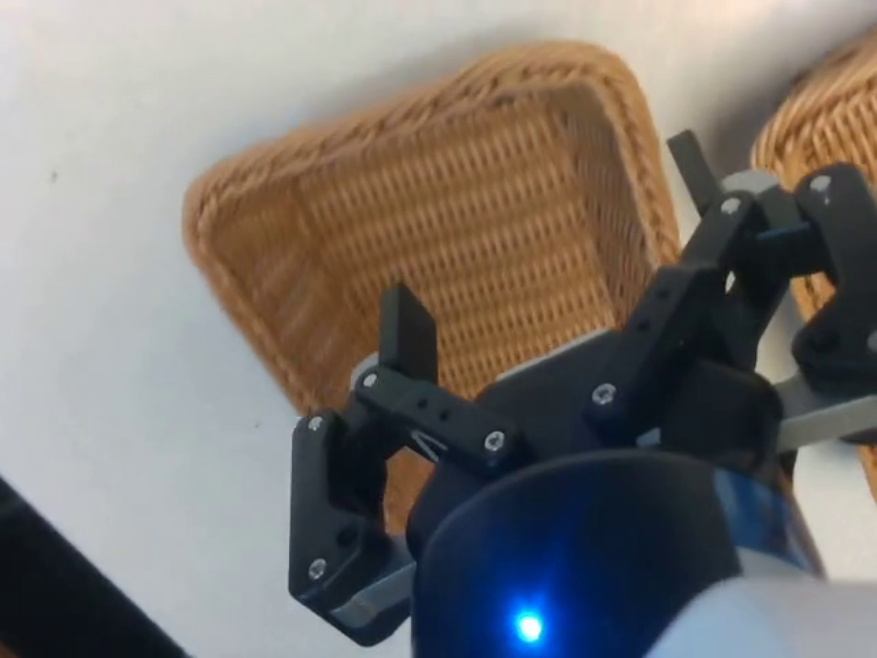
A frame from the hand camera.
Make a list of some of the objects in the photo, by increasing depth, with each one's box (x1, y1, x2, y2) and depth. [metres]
brown wicker basket: [752, 29, 877, 499]; 0.315 m
brown wicker basket: [185, 42, 678, 413]; 0.399 m

